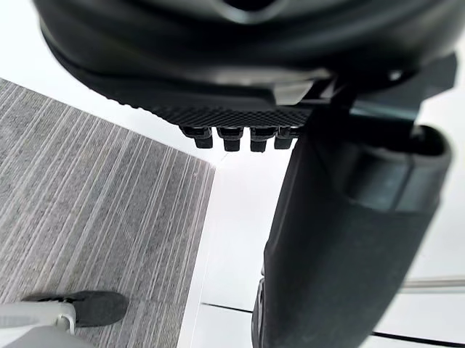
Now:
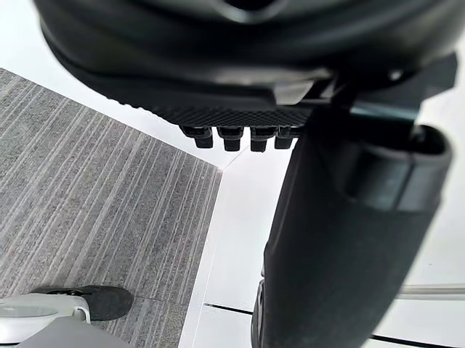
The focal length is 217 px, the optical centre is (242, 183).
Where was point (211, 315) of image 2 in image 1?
[209, 314]
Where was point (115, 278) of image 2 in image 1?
[108, 281]
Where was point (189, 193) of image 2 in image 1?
[182, 191]
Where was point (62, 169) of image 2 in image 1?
[49, 172]
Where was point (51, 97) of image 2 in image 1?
[34, 98]
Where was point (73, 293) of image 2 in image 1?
[65, 300]
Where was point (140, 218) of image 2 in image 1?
[132, 219]
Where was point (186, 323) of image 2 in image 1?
[184, 323]
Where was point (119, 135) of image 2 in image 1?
[106, 134]
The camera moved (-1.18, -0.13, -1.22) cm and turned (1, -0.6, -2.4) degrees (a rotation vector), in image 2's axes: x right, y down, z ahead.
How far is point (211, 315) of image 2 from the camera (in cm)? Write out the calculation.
Same point in image 1: (209, 314)
Lens distortion: small
Without the rotation = (209, 314) rotated by (-1, 0.6, 2.4) degrees = (205, 318)
Parallax in x = 205 - 211 = -6 px, too small to triangulate
Depth by eye ≈ 45.4 cm
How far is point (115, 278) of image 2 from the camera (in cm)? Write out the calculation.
Same point in image 1: (108, 281)
Lens distortion: small
Without the rotation = (108, 281) rotated by (-1, 0.6, 2.4) degrees = (106, 279)
Parallax in x = 106 - 115 = -9 px, too small to triangulate
Depth by eye ≈ 51.9 cm
